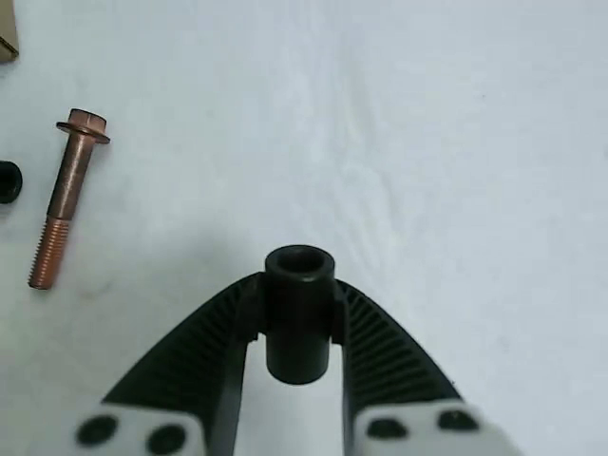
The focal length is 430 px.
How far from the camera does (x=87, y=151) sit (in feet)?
0.577

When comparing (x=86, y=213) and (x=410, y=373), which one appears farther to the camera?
(x=86, y=213)

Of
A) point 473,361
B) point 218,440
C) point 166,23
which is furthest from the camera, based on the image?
point 166,23

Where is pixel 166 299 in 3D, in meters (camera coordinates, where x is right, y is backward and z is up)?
(-0.060, -0.176, -0.029)

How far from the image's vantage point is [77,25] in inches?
7.63

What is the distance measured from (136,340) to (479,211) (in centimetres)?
15.1

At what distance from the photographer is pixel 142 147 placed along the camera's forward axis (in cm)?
18.5

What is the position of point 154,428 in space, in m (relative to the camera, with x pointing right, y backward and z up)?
(-0.027, -0.073, -0.034)

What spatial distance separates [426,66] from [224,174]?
100 mm

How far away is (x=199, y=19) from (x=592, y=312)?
20.9cm

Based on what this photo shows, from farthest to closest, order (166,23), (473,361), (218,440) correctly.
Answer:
1. (166,23)
2. (473,361)
3. (218,440)

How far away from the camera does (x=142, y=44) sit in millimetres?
192

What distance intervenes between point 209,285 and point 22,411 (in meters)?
0.089

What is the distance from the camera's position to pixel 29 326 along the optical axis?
0.175 metres

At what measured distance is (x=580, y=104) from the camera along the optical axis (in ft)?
0.612

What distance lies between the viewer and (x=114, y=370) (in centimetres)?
17.2

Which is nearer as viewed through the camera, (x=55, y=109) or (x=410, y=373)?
(x=410, y=373)

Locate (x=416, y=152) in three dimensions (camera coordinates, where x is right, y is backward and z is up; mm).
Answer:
(44, -184, 33)

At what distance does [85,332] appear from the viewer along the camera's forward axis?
17.4 cm

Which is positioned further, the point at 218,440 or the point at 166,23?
the point at 166,23

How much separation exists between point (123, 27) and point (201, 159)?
72mm

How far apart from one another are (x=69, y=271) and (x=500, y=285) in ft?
0.581

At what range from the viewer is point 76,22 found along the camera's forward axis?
19.4 centimetres
